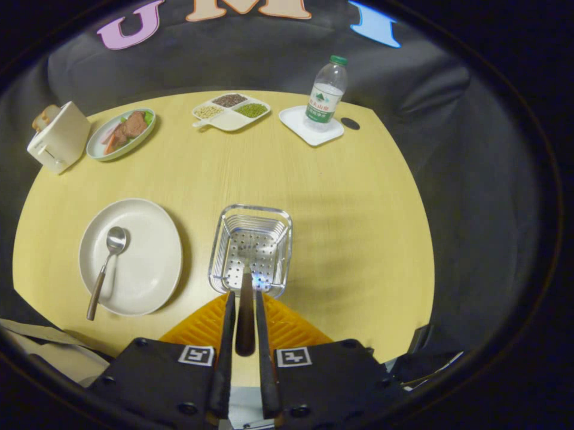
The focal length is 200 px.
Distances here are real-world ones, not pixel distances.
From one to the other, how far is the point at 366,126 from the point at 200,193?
49.6 centimetres

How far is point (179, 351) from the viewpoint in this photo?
0.172 ft

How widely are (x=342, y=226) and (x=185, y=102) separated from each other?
23.25 inches

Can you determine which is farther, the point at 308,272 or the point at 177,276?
the point at 308,272

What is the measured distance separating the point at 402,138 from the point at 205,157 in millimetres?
770

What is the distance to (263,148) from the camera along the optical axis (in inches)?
15.47

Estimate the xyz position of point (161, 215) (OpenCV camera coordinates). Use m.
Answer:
(-0.203, -0.001, 0.274)

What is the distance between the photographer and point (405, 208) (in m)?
0.390

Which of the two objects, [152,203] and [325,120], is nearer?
[152,203]

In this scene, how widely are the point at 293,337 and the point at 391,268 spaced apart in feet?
1.059

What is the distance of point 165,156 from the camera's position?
0.352m

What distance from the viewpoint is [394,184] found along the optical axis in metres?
0.413

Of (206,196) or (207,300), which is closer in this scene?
(207,300)

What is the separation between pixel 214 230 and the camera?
30.6cm

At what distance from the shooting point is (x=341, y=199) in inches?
14.49

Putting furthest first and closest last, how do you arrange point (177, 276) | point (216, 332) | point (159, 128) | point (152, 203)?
point (159, 128) > point (152, 203) > point (177, 276) > point (216, 332)

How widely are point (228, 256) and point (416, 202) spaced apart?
17.46 inches

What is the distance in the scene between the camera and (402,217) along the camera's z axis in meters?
0.378

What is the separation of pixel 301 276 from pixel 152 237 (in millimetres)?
259

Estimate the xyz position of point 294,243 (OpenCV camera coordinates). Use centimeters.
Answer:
(1.3, 5.4, 31.9)

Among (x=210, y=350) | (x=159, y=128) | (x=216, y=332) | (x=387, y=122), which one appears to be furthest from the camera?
(x=387, y=122)

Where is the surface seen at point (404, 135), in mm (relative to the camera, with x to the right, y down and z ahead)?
(513, -382, 650)

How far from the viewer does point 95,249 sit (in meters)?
0.222
